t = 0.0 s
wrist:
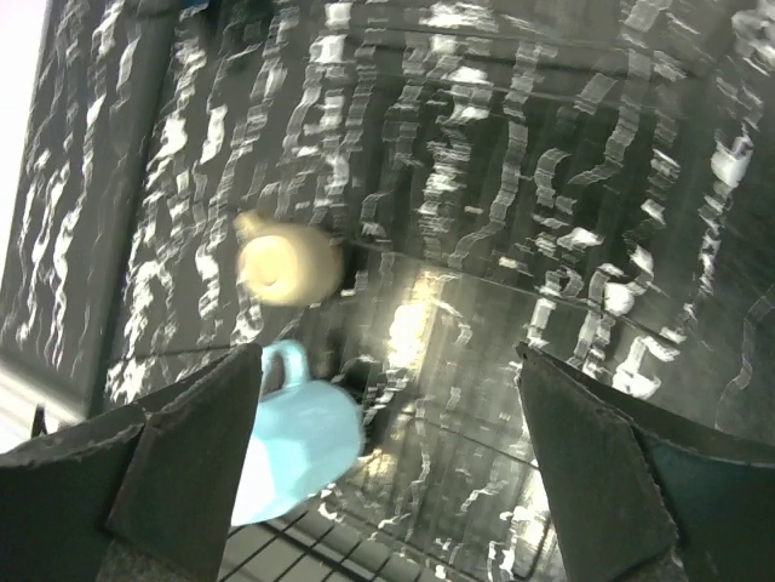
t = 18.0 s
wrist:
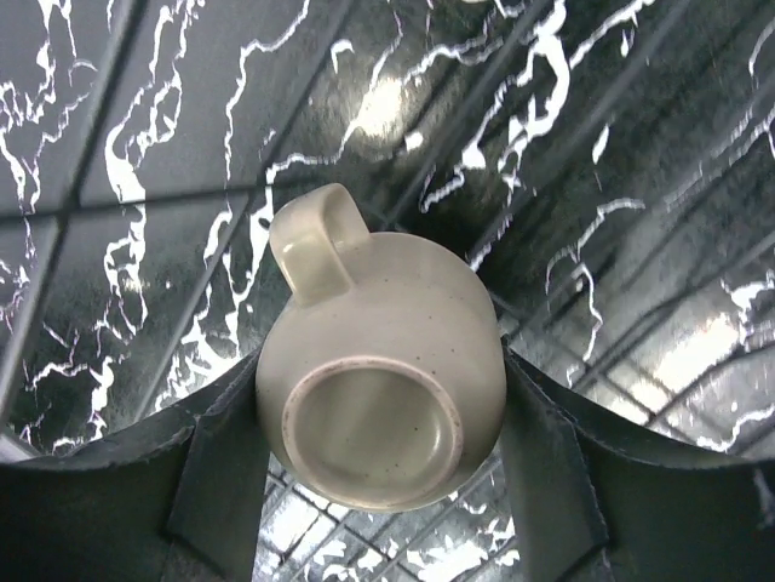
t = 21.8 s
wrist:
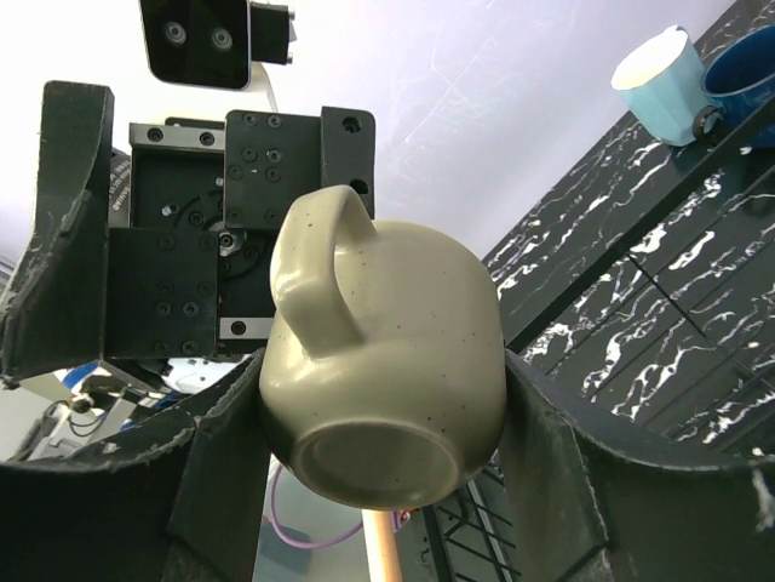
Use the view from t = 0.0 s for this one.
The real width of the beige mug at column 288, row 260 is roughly 89 millimeters.
